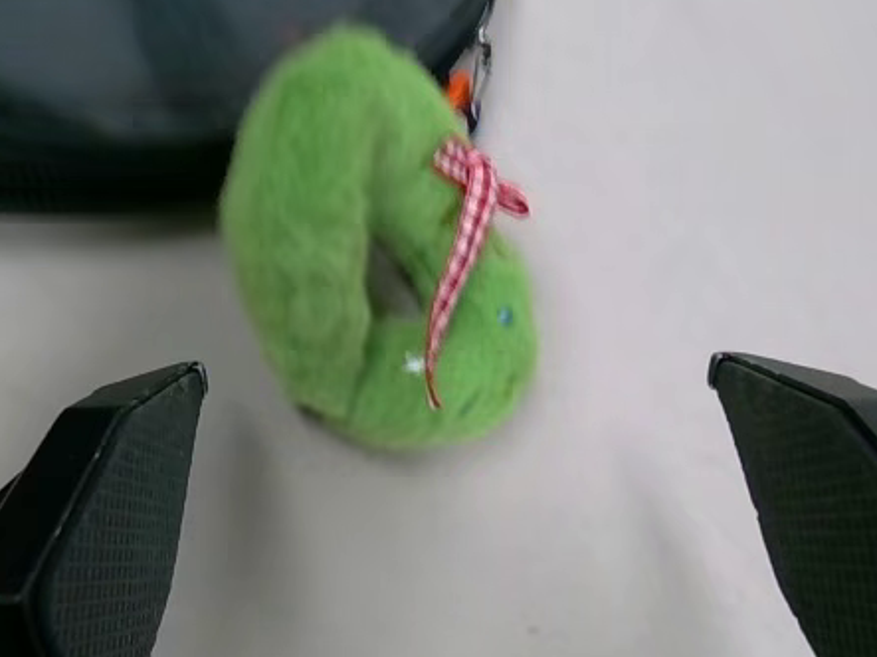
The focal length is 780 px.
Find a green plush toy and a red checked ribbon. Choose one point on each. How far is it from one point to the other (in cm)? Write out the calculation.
Green plush toy: pixel (353, 161), depth ≈ 12.4 cm
Red checked ribbon: pixel (468, 169), depth ≈ 14.0 cm
Offset in the image plane ≈ 2.0 cm
Depth offset = 14.0 - 12.4 = 1.6 cm
Total distance = sqrt(offset in the image plane^2 + depth offset^2) = sqrt(2.0^2 + 1.6^2) = 2.6 cm
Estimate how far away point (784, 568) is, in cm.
8.7
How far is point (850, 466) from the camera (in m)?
0.074
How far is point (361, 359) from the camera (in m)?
0.134
